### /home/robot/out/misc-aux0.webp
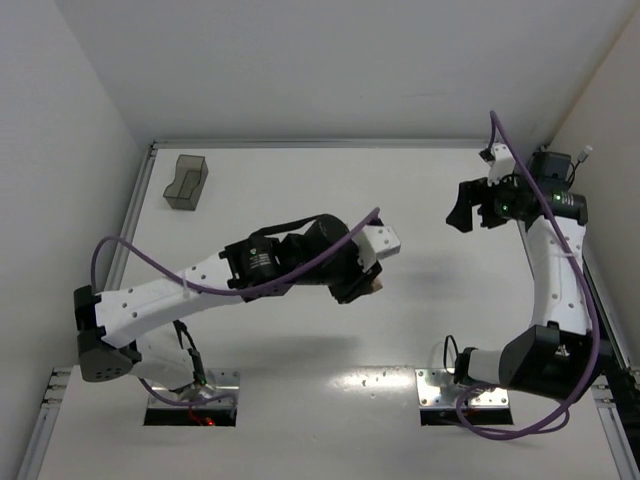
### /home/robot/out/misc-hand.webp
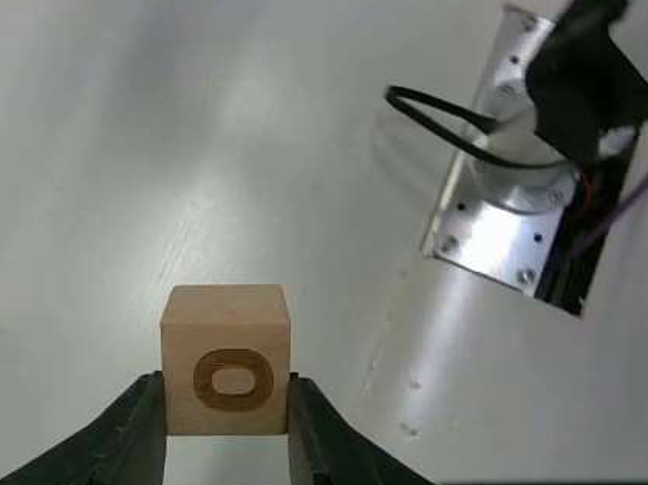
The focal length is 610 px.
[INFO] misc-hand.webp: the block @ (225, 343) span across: 0.03 m
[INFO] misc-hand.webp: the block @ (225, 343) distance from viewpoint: 0.14 m
